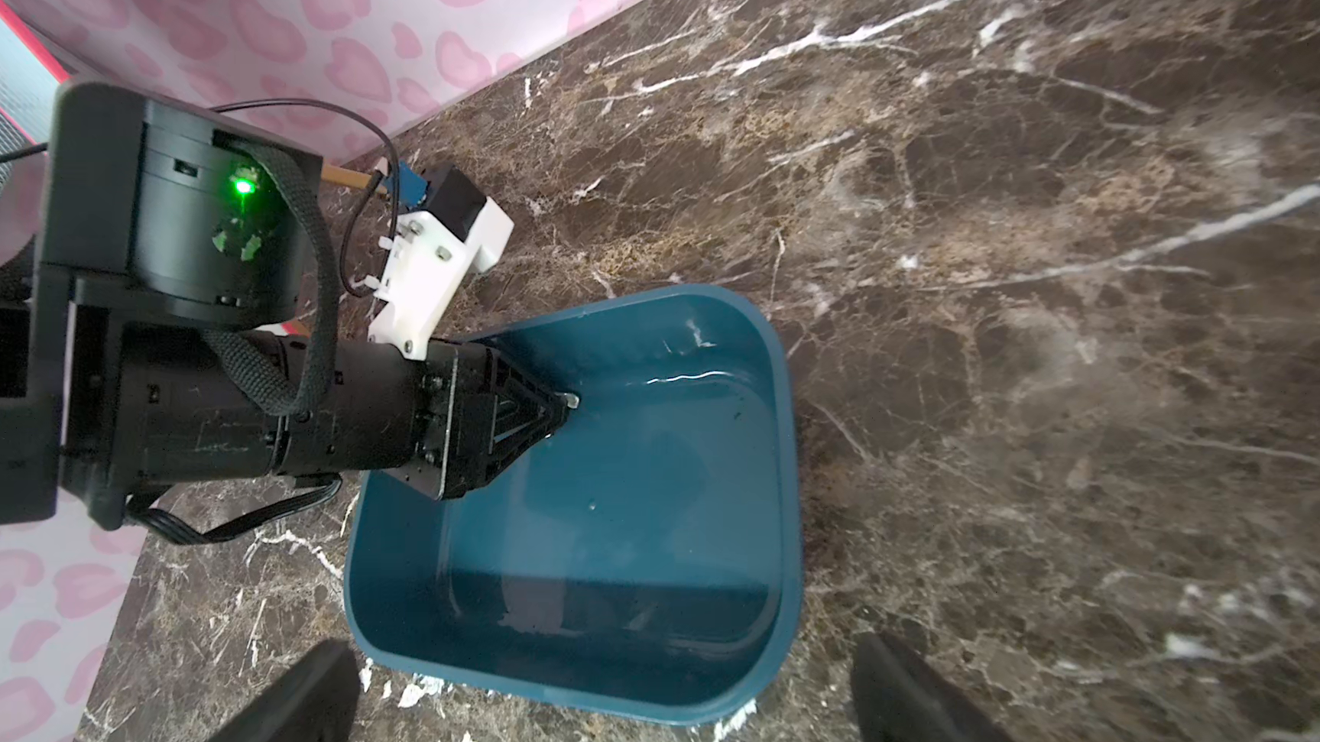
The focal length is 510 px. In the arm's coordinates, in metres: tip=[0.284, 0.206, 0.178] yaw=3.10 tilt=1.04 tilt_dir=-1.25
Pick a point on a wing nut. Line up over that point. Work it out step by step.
Wing nut: at (571, 397)
Spot straight below the gripper: (751, 668)
Error right in the image: about -0.108 m
Error up in the image: about 0.137 m
Image right, in the arm's axes = (cos(yaw), sin(yaw)) = (cos(3.10), sin(3.10)) = (-0.999, 0.042)
Image up, in the arm's axes = (-sin(yaw), cos(yaw)) = (-0.042, -0.999)
Move = error right * image right + error up * image up = -0.108 * (-0.999, 0.042) + 0.137 * (-0.042, -0.999) = (0.102, -0.141) m
New position = tip + move = (0.284, 0.206) + (0.102, -0.141) = (0.386, 0.065) m
Length of the move = sqrt(0.102^2 + (-0.141)^2) = 0.174 m
Lined up to begin with (within 0.02 m)? 0.174 >= 0.02, so no
